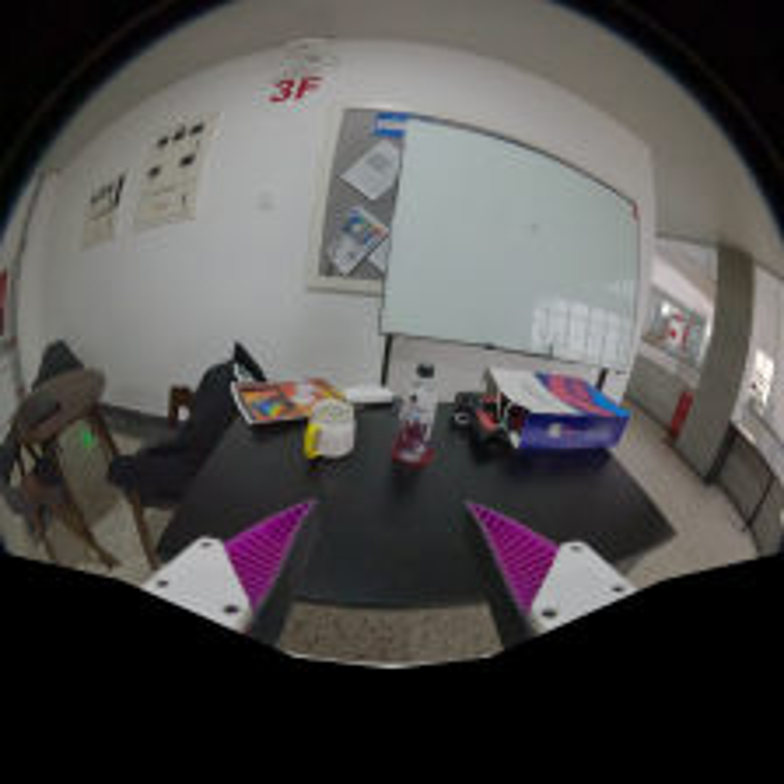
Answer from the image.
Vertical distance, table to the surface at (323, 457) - 0 mm
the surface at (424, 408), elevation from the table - 120 mm
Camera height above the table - 366 mm
